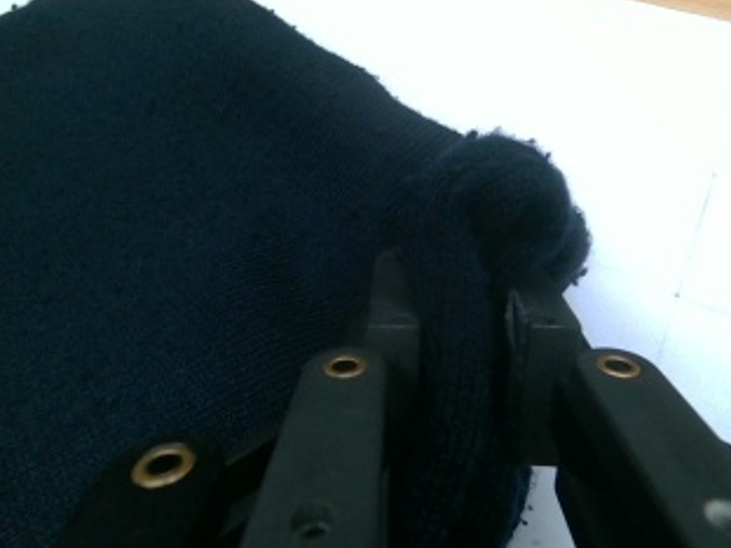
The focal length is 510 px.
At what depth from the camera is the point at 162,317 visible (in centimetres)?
13.2

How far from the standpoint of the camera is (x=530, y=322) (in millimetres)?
74

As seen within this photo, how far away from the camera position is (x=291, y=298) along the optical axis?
132 mm

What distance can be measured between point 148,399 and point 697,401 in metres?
0.123

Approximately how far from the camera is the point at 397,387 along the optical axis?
3.10 inches

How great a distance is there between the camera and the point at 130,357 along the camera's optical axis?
12.4 cm

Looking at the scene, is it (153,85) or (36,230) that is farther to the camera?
(153,85)

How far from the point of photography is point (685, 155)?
158 mm

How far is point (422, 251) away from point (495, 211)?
0.016m

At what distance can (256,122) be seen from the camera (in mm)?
174

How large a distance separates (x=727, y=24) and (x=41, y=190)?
0.273m

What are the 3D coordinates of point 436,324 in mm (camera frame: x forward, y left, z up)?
(84, -12, -8)

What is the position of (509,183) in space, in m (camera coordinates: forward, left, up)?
(0.094, -0.027, 0.017)

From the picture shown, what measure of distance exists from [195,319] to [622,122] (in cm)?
15.1

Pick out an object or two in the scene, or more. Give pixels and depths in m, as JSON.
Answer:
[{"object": "garment", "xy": [130, 254], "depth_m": 0.152}]

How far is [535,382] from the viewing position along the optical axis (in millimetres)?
75

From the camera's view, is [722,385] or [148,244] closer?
[722,385]

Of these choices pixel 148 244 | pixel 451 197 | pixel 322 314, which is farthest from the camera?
pixel 148 244
